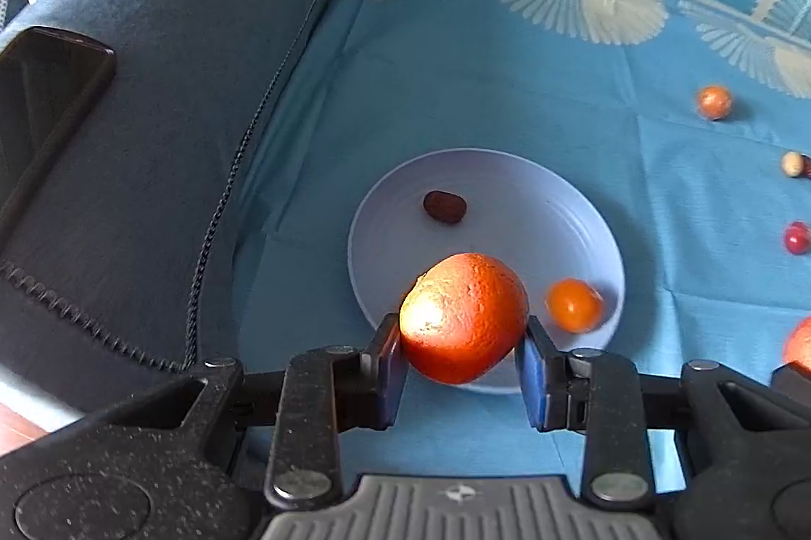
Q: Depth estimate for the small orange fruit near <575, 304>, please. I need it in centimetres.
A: about 36cm
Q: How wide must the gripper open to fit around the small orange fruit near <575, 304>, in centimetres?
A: about 4cm
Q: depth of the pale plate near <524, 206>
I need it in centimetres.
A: about 43cm
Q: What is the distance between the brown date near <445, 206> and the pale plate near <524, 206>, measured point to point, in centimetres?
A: about 7cm
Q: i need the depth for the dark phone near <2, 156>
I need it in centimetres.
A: about 19cm
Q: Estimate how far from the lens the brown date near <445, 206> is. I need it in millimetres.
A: about 405mm
